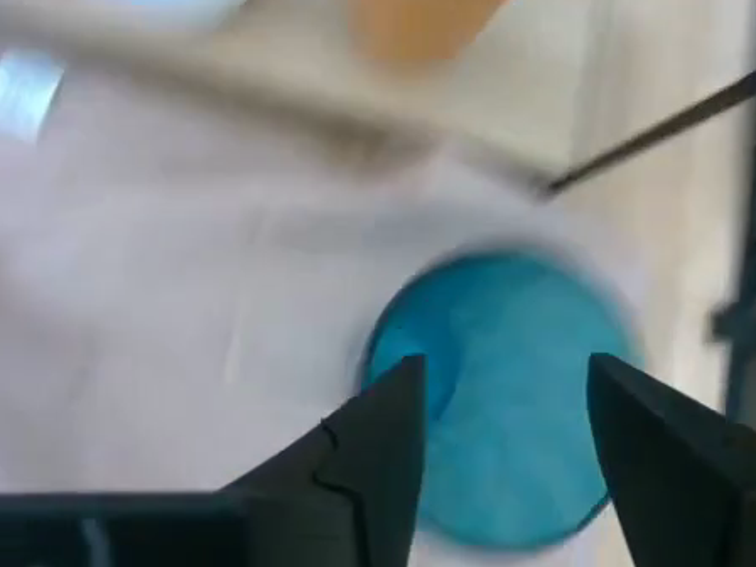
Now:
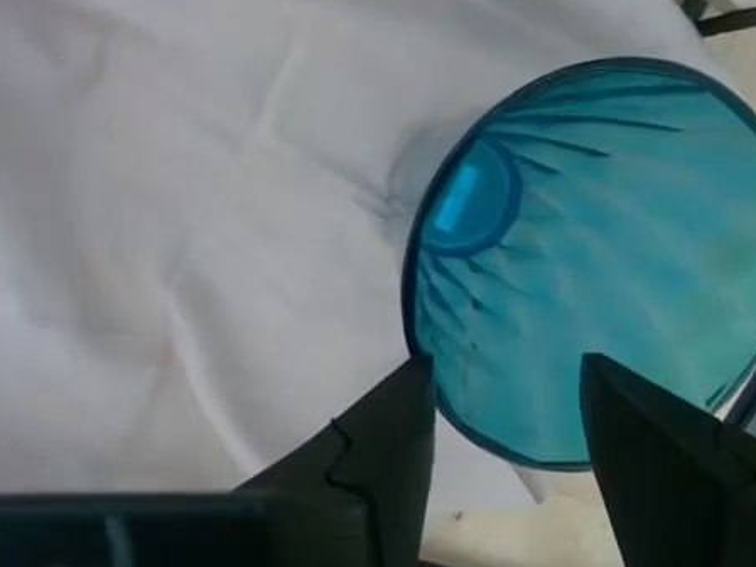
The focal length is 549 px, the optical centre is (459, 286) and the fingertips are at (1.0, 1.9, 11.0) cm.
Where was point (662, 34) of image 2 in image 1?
[513, 212]
